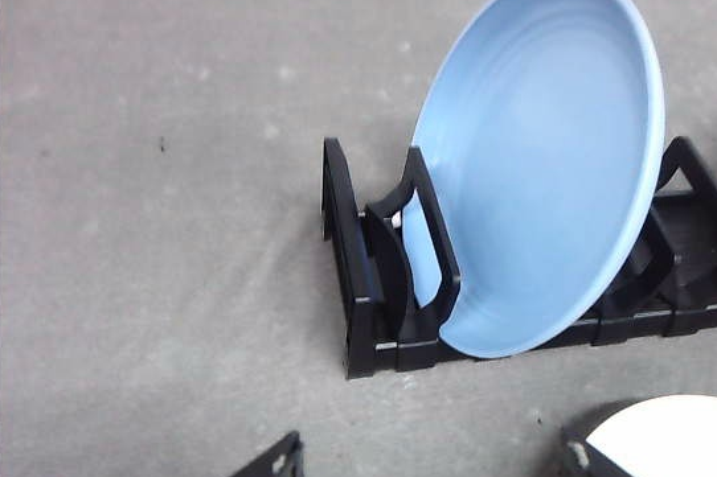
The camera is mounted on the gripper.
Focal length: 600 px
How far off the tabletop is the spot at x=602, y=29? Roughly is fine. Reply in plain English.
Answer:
Its height is 17 centimetres.
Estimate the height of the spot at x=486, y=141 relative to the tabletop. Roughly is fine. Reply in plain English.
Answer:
Its height is 8 centimetres.
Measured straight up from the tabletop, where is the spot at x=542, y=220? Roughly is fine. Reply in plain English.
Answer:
It's 9 centimetres up.
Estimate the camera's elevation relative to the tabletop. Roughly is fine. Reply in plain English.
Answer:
It's 32 centimetres up.
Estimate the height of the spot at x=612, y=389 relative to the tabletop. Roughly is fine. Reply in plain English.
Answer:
It's 0 centimetres up.
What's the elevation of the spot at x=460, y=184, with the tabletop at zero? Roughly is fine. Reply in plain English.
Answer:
It's 5 centimetres up.
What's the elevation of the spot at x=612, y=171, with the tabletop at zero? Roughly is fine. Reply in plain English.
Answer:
Its height is 14 centimetres.
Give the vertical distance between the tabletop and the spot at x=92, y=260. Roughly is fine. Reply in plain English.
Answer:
Its height is 0 centimetres.
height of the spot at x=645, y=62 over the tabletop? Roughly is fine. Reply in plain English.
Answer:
Its height is 19 centimetres.
